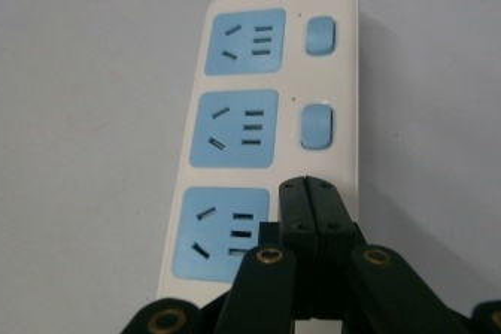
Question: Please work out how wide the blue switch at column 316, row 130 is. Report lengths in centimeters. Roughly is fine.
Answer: 1 centimetre.

